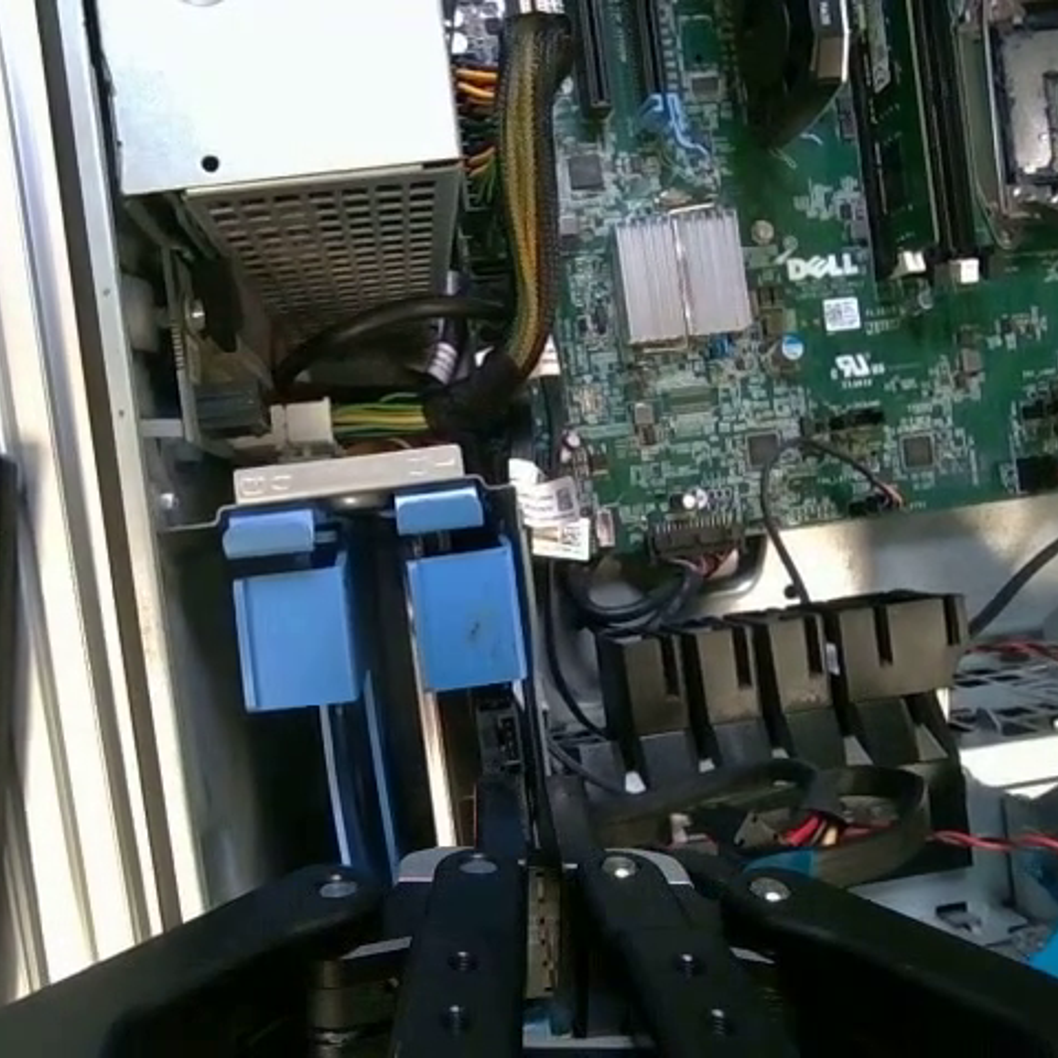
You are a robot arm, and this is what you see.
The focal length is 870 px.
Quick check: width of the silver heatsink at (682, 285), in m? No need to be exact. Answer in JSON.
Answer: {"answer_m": 0.04}
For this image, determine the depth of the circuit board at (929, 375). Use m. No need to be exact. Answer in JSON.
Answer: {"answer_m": 0.32}
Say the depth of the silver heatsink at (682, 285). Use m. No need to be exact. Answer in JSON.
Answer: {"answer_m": 0.30}
